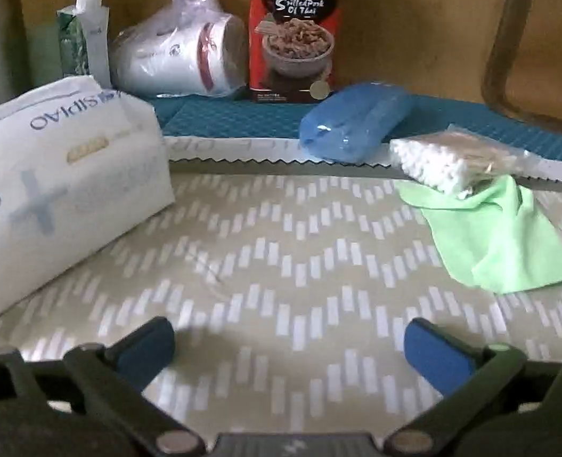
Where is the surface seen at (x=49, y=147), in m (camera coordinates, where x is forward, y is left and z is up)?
(0.143, 0.097, 0.034)

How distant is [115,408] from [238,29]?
363 mm

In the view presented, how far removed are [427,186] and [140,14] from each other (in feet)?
1.294

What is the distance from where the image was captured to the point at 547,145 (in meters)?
0.305

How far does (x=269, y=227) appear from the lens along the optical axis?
0.646 ft

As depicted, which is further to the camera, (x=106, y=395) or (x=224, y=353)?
(x=224, y=353)

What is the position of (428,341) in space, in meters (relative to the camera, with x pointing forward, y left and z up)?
(0.116, -0.047, -0.036)

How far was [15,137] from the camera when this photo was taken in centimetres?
13.4

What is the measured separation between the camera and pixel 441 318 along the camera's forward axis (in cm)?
14.8

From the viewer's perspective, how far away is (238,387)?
125mm

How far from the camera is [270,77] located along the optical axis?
35.3 centimetres

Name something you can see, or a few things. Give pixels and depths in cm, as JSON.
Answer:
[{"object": "wrapped mug", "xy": [184, 51], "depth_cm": 34.6}, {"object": "blue case", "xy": [354, 123], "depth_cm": 25.1}, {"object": "green cloth", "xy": [501, 238], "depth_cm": 17.6}, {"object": "red snack box", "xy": [296, 8], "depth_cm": 31.3}, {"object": "white SIPIAO tissue pack", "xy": [24, 190], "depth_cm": 13.5}, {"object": "small carton", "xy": [85, 40], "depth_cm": 32.2}]

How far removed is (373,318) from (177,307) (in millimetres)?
77

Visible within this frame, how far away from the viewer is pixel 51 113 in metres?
0.147

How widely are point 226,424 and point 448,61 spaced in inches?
18.74

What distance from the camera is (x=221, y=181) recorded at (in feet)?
0.761

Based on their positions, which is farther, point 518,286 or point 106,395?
point 518,286

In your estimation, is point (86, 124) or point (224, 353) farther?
point (86, 124)
